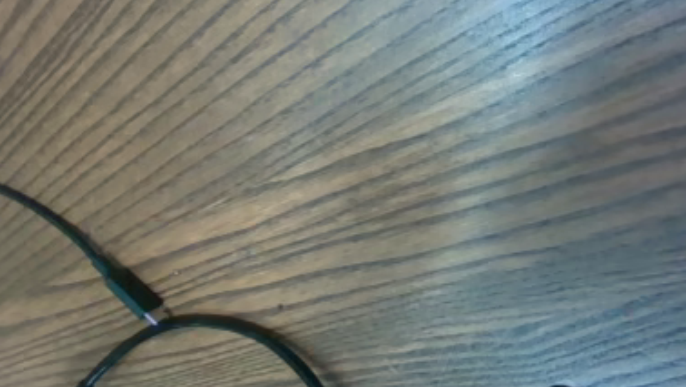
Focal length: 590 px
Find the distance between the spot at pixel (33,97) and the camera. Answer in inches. 9.5
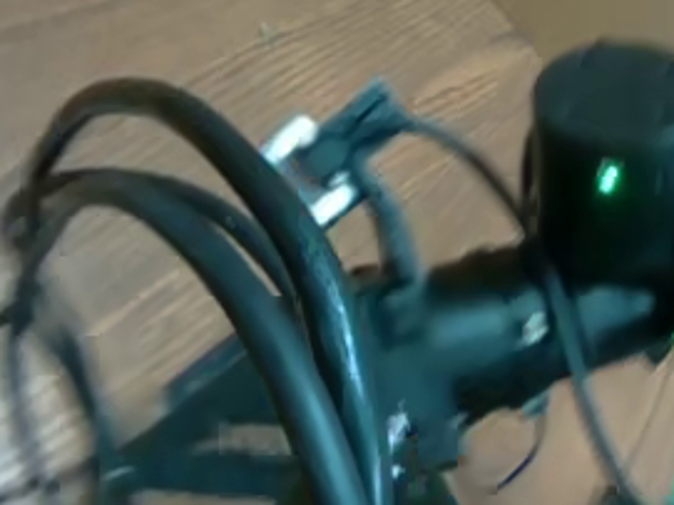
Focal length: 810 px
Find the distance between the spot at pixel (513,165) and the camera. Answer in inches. 32.8
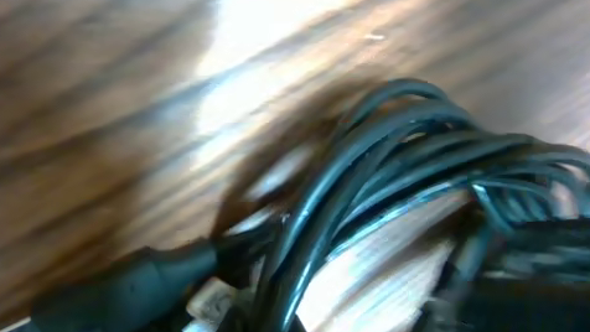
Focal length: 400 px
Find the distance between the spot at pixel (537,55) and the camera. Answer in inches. 4.9
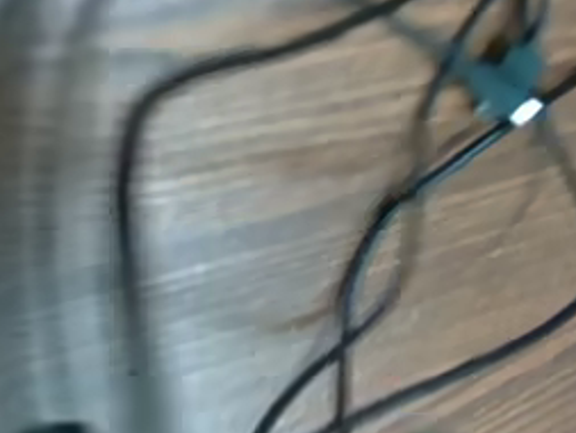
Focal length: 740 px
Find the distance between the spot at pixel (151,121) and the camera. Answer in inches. 8.9
